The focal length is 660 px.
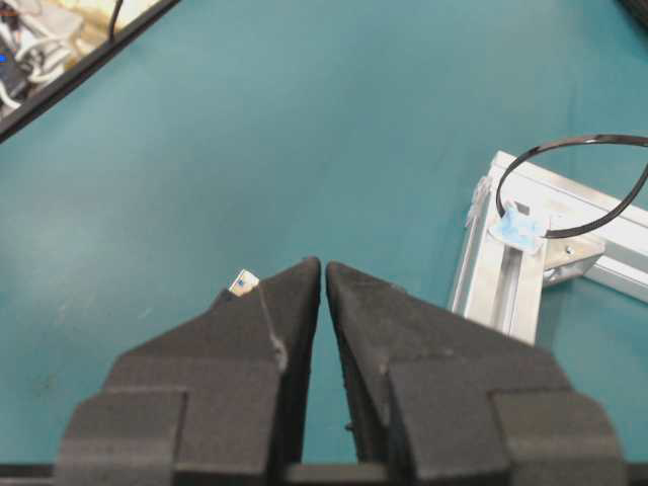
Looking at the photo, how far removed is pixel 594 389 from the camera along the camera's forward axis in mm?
274

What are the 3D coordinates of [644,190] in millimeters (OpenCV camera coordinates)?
(180, -34, 364)

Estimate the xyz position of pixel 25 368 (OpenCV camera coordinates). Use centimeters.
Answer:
(-10.0, 4.0, 22.3)

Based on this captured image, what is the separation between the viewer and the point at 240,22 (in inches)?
14.75

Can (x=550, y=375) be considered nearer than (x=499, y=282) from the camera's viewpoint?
Yes

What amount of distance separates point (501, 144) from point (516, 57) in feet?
0.303

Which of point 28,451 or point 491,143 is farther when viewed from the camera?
point 491,143

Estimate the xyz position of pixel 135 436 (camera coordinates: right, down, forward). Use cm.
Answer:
(-1.9, 1.9, 6.6)

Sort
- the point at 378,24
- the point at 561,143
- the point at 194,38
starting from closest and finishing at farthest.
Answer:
the point at 561,143 → the point at 194,38 → the point at 378,24

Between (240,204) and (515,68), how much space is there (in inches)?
8.63

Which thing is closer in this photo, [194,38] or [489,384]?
[489,384]

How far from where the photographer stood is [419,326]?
95 mm

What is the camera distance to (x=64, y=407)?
0.218m

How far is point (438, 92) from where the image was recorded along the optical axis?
0.377m

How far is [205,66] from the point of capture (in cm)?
34.4

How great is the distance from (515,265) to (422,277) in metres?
0.040

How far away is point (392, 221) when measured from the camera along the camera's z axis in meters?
0.307

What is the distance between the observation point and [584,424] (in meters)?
0.069

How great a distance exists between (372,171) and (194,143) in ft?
0.284

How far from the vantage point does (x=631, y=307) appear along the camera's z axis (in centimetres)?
30.8

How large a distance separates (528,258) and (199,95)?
17.7 cm

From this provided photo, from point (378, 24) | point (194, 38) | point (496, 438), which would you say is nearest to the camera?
point (496, 438)

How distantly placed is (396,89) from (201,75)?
0.355 feet
